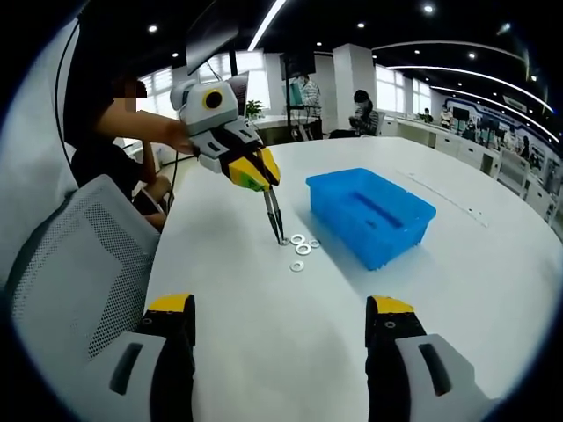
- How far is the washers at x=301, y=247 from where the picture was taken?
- ~0.230 m
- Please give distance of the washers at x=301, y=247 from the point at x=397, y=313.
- ~0.161 m
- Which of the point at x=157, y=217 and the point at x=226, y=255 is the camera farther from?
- The point at x=157, y=217
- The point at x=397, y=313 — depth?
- ~0.074 m
